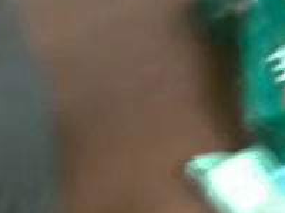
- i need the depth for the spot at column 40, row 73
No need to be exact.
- Estimated at 19 in.
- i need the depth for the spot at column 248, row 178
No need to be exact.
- Estimated at 12 in.
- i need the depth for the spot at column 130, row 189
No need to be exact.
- Estimated at 14 in.
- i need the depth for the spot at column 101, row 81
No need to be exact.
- Estimated at 18 in.
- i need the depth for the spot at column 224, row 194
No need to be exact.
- Estimated at 12 in.
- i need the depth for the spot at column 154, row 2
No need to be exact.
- Estimated at 20 in.
